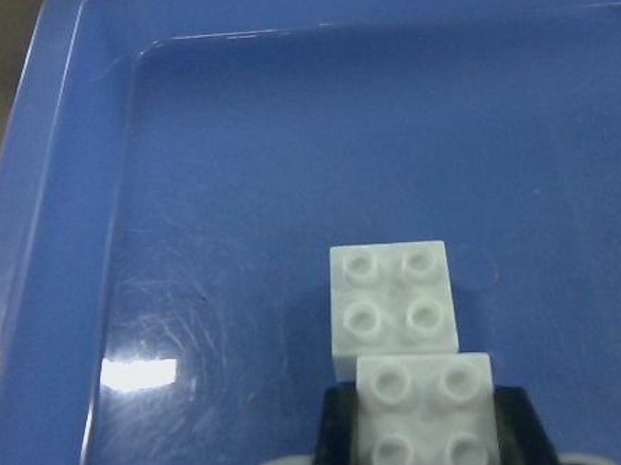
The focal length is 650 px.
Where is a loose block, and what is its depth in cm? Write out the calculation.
Location: (391, 298)
Edges: (331, 313), (453, 306)
Apparent span = √((453 - 331)² + (313 - 306)²) = 122 px
Actual span ≈ 3.2 cm
Distance = focal length · actual span / apparent span = 650 · 3.2 / 122 = 17.0 cm
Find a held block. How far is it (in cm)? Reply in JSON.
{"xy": [428, 433], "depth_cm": 14.5}
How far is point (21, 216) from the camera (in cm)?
17.4
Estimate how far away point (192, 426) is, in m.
0.171
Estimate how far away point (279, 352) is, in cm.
18.3
